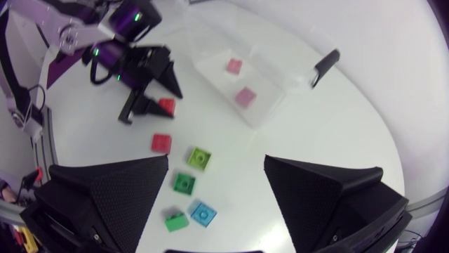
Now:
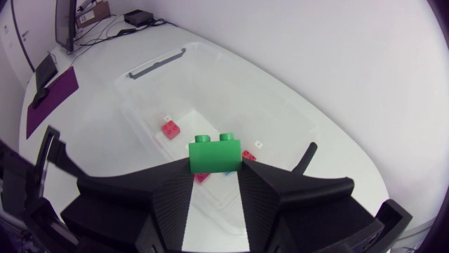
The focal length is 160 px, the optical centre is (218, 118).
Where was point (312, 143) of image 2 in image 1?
[334, 51]
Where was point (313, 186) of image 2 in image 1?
on the gripper
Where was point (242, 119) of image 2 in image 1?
[275, 48]
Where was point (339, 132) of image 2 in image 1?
[353, 88]
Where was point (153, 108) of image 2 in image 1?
[198, 37]
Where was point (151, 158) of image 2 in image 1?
[190, 82]
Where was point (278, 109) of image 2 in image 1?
[305, 34]
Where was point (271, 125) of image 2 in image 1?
[300, 48]
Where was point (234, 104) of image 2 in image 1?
[268, 35]
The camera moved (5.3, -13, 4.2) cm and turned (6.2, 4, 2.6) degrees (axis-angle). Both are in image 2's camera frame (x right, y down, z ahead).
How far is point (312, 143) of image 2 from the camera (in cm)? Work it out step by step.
In image 1: (334, 51)
Lens distortion: too large to triangulate
Estimated depth ≈ 17.2 cm
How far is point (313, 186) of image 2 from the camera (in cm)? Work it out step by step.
In image 1: it moves with the camera, so can't triangulate
Estimated depth ≈ 4.3 cm
